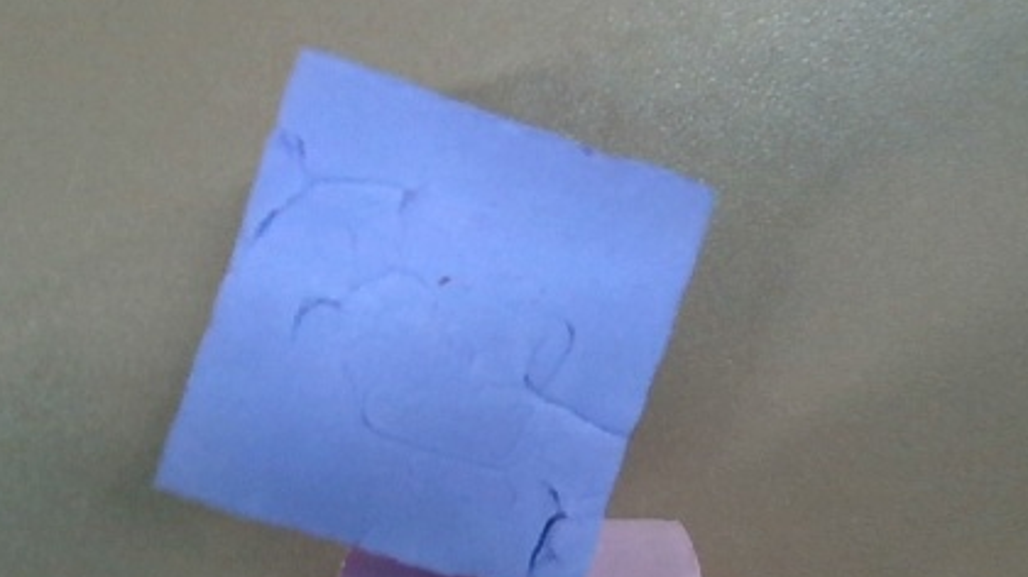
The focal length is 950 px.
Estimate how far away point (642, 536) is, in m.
0.163
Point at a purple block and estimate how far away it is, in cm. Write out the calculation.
Pixel: (454, 289)
Endpoints: (365, 545), (508, 122)
Size in pixels = √((508 - 365)² + (545 - 122)²) = 447 px
True size ≈ 6.1 cm
Depth = focal length · true size / size in pixels = 950 · 6.1 / 447 = 13.0 cm
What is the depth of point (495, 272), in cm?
12.8
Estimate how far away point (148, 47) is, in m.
0.178
